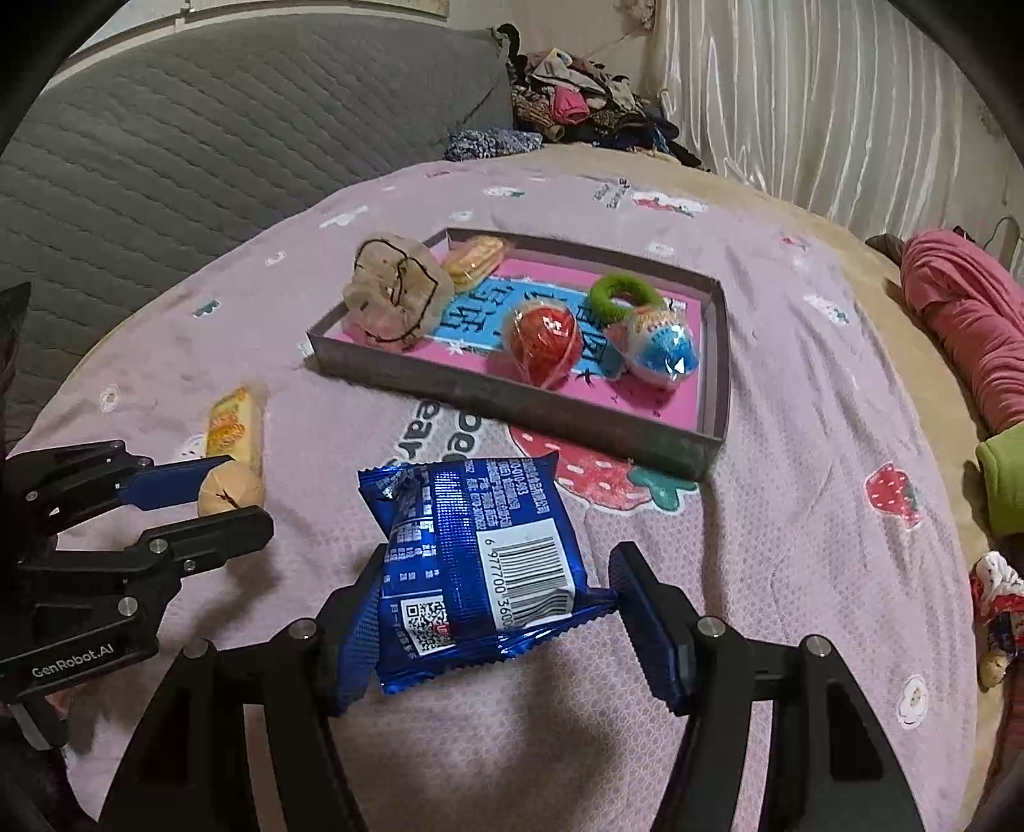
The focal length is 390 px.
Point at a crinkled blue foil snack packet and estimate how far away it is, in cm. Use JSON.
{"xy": [473, 563], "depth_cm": 9.8}
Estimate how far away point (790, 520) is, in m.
0.18
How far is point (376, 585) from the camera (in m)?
0.09
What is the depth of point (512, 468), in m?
0.12
